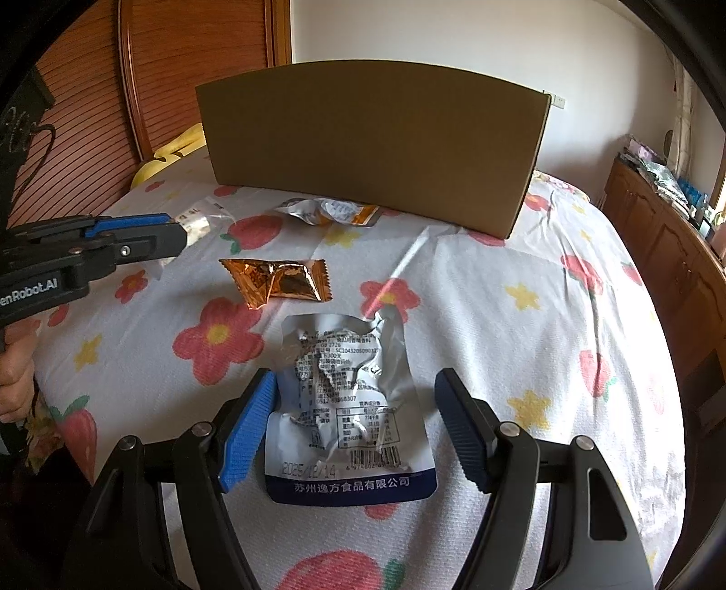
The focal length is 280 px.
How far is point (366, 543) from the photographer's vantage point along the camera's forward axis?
72 millimetres

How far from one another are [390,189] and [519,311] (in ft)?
0.40

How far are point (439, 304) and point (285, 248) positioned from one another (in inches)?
3.97

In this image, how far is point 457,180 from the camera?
165mm

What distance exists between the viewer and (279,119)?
172 mm

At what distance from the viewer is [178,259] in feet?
0.56

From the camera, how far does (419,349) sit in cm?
12.5

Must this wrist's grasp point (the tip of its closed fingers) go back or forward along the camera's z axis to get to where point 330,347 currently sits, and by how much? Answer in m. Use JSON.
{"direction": "back", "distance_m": 0.024}

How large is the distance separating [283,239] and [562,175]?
2.01 metres

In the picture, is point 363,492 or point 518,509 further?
point 363,492

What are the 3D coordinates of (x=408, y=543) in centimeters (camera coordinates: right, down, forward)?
(1.9, 8.4, 7.1)

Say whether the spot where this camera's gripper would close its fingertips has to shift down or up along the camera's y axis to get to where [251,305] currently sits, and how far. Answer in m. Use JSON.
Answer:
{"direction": "up", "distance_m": 0.037}

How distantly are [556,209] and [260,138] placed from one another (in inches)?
11.59

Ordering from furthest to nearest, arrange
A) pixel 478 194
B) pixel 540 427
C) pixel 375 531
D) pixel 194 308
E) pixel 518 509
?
pixel 478 194 → pixel 194 308 → pixel 540 427 → pixel 375 531 → pixel 518 509

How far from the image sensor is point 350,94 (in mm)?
142

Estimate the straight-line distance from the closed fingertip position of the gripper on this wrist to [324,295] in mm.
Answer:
49

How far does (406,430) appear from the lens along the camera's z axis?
0.305 ft

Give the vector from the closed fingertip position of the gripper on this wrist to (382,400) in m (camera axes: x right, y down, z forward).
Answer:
(0.009, -0.003, -0.032)

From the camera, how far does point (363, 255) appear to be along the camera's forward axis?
169 mm

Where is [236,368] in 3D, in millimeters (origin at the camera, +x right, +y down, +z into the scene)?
(-55, 29, 120)

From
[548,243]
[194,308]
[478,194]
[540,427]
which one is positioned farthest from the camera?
[548,243]

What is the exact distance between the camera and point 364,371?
10.1cm

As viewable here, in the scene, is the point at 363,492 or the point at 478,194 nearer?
the point at 363,492

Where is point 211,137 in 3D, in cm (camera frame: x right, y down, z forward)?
(-13.6, -15.9, 20.5)

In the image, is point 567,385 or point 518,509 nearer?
point 518,509

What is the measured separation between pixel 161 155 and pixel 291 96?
62.4 cm

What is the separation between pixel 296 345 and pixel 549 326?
0.445 ft
